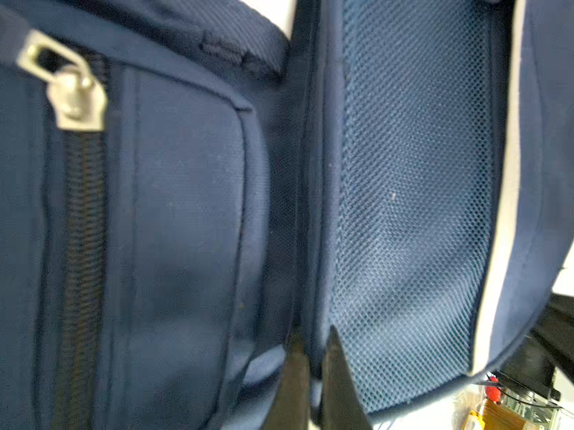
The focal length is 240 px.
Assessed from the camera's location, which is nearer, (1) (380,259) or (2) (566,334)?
(1) (380,259)

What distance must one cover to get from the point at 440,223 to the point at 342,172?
50 mm

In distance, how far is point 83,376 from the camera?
0.081m

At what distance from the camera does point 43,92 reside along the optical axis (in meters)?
0.062

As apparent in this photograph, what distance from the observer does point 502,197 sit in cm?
9.9

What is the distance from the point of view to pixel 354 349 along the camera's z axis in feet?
0.307

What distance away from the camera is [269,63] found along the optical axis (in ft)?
0.264

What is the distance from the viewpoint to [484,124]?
3.69 inches

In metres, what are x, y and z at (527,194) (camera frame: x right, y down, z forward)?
(0.112, -0.009, 0.101)

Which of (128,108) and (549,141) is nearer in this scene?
(128,108)

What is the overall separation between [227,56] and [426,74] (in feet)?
0.232

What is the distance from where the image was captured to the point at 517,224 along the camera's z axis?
104 millimetres

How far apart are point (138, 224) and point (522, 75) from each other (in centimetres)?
15.7

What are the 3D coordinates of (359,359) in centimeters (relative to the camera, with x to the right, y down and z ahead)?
(2.9, 5.3, 9.5)

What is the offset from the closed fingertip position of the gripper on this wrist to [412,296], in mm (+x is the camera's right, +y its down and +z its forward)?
(45, -16, 4)

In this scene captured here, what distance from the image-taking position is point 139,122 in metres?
0.070

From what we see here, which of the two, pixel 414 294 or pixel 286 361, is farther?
pixel 414 294

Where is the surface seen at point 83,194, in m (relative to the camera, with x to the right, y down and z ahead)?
(-0.053, -0.005, 0.068)

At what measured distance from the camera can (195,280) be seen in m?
0.092

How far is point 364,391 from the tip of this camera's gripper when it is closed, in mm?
29

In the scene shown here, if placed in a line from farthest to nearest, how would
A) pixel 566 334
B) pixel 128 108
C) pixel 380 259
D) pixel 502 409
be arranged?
pixel 502 409 > pixel 566 334 > pixel 380 259 > pixel 128 108

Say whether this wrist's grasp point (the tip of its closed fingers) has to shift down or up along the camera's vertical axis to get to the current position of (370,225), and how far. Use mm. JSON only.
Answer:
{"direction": "up", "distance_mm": 45}

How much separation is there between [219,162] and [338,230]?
4.6cm

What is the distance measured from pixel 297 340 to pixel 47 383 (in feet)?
0.243

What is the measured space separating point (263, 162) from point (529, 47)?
0.125 metres

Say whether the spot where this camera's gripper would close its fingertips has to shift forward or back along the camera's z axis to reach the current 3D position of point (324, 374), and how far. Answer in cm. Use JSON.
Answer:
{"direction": "back", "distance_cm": 2.4}

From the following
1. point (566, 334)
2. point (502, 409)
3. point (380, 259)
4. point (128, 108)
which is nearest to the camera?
point (128, 108)
